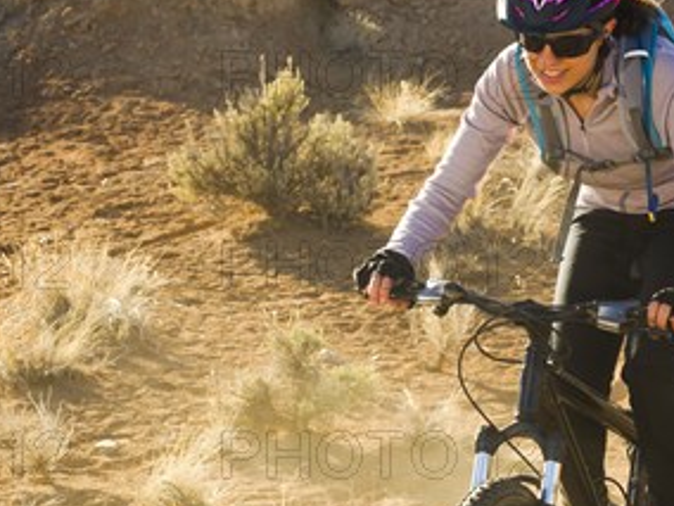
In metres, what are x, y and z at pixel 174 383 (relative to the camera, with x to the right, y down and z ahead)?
(-0.75, 0.61, 7.46)

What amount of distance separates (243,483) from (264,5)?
21.7ft

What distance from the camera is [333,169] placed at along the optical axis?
932 cm

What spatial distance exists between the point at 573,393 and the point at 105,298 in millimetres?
4132

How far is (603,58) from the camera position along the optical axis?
4.22 meters

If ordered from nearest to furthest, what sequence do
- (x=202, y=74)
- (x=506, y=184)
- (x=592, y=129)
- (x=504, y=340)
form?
(x=592, y=129) → (x=504, y=340) → (x=506, y=184) → (x=202, y=74)

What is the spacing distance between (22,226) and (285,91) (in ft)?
5.70

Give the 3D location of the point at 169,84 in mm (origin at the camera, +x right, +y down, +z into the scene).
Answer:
(-1199, -1210, 11696)

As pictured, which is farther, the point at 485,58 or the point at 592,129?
the point at 485,58

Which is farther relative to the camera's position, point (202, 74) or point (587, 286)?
point (202, 74)

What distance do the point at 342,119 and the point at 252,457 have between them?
379cm

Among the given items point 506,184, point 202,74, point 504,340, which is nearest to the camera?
point 504,340

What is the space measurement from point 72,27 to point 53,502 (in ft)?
21.5

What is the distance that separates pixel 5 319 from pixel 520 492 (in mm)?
4681

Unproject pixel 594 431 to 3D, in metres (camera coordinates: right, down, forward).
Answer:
(0.71, 0.49, 4.36)

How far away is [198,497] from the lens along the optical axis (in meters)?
6.12

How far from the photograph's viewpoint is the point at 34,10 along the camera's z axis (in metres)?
12.4

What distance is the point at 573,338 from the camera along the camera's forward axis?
170 inches

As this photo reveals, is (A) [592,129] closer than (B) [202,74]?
Yes

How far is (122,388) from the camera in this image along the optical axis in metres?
7.39

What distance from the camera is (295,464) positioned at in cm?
665

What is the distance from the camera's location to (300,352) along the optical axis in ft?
23.4

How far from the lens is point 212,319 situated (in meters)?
8.17
